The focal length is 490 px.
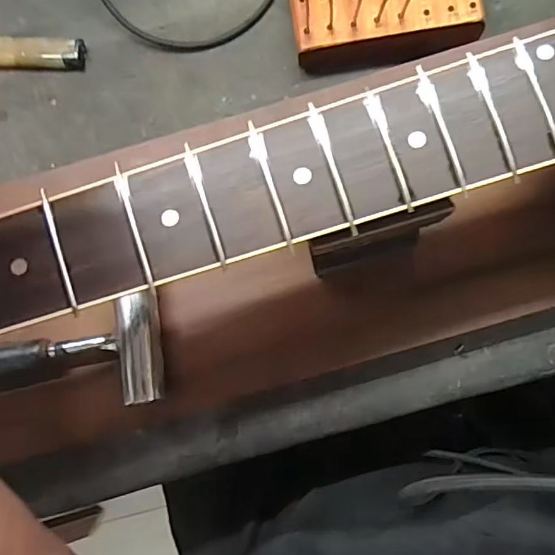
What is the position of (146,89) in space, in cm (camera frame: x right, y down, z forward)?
(-9.1, -13.2, 35.3)

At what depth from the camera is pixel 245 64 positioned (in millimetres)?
348

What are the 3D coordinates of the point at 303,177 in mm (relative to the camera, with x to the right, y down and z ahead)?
(11, -40, 196)

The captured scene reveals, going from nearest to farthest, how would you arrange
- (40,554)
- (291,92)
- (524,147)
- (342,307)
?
(524,147), (40,554), (342,307), (291,92)

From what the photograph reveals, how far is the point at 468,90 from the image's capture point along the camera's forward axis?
0.195m

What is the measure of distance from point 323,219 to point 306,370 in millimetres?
138

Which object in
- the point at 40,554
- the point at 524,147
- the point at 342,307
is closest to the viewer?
the point at 524,147

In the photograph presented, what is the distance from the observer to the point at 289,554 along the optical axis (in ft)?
0.973

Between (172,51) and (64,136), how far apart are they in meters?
0.097

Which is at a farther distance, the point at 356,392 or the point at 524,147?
the point at 356,392

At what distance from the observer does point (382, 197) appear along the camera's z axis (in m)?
0.193

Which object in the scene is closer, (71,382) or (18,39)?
(71,382)

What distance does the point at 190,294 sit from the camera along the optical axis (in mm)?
307

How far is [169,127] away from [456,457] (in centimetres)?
32.2

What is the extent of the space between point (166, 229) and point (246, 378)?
14.5 centimetres

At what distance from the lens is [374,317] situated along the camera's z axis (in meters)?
0.294

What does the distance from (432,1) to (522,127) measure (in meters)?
0.165

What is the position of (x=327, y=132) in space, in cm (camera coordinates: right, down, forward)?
(2.1, -5.8, 19.7)

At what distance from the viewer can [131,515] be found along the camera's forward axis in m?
1.089

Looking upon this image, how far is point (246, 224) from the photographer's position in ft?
0.639

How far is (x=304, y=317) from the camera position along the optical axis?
0.304 m

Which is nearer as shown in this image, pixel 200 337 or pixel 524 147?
pixel 524 147

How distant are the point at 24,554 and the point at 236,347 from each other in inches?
5.67
